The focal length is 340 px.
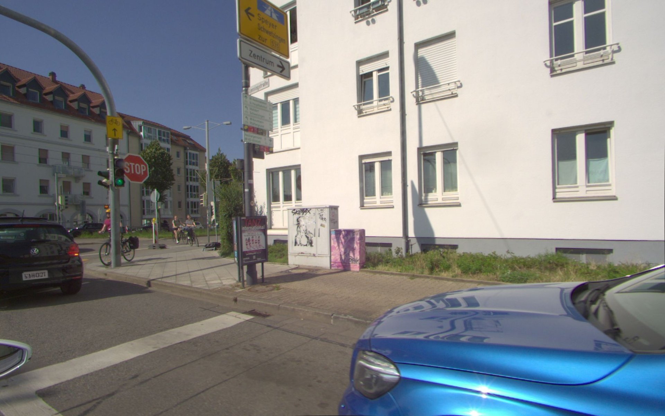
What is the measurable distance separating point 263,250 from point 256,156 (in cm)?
193

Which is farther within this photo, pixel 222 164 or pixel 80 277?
pixel 222 164

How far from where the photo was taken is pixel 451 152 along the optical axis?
9446mm

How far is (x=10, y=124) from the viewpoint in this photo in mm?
37196

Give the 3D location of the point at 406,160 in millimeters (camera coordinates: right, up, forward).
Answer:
(2092, 1473, 9712)

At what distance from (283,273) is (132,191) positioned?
5110 cm

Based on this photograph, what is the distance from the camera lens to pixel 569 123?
7.54m

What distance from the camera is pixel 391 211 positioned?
10.0m

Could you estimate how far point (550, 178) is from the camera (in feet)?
25.4

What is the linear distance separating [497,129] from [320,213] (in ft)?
15.8

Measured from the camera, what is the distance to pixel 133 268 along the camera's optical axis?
9.18 metres

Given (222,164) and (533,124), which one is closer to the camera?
(533,124)

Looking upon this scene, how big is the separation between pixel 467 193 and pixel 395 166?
2.17 m

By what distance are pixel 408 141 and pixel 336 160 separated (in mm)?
2488

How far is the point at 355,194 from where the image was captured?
1068cm

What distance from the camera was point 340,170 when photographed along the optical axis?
1100 centimetres

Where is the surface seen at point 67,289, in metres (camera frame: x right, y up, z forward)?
(-5.18, -1.42, 6.65)

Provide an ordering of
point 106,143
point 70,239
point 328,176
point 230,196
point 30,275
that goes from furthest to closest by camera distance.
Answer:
point 106,143
point 230,196
point 328,176
point 70,239
point 30,275

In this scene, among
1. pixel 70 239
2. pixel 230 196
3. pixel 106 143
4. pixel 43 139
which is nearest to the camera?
pixel 70 239

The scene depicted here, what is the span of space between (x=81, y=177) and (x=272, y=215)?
4205 cm

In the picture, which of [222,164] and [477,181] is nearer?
[477,181]

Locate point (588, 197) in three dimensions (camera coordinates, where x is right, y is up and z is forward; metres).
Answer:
(5.63, 0.36, 7.49)

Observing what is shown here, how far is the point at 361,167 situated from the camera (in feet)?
35.0
